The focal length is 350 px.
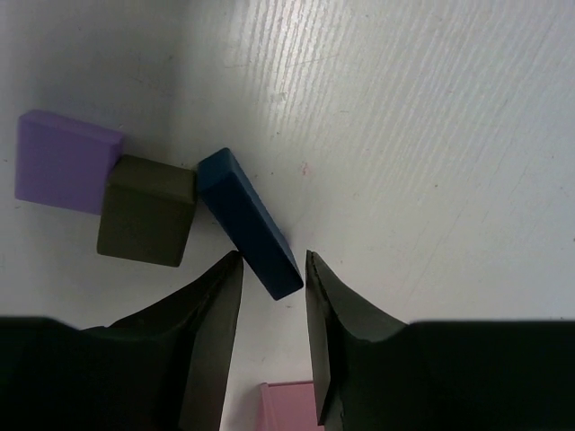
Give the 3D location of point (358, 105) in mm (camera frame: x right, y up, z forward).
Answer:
(29, 48, 145)

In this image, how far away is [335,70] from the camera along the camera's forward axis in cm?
13.6

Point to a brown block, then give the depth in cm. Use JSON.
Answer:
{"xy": [145, 211], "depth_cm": 11.8}

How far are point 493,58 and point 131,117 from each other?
149 mm

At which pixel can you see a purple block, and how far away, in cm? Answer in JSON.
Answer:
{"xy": [63, 162], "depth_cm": 11.8}

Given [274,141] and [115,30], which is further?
[274,141]

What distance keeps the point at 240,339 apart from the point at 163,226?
0.321 feet

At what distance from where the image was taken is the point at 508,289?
221mm

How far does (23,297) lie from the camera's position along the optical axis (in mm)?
155

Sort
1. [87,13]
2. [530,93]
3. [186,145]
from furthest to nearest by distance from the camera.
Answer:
[530,93]
[186,145]
[87,13]

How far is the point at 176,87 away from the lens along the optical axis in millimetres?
128

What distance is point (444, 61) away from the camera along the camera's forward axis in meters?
0.14

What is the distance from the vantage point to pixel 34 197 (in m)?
0.12

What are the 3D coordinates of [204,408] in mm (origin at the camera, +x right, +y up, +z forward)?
(-20, -46, 85)

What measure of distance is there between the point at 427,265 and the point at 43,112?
0.624ft

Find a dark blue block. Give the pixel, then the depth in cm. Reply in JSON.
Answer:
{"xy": [247, 220], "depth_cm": 12.6}

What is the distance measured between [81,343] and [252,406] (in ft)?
0.70

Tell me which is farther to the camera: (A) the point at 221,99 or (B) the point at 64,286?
(B) the point at 64,286

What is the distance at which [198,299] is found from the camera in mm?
92

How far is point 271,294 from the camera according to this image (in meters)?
0.15
